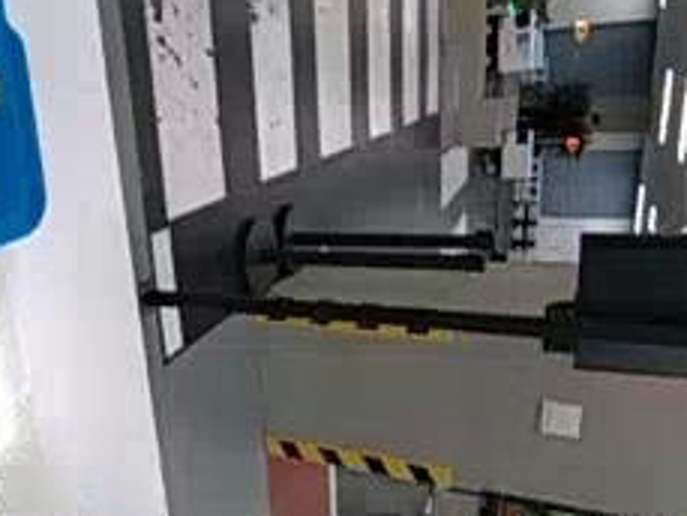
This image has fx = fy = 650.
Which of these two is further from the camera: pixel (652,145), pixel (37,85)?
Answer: Pixel (652,145)
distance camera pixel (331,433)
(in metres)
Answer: 2.70m
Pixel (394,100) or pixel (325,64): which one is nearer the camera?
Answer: Pixel (325,64)
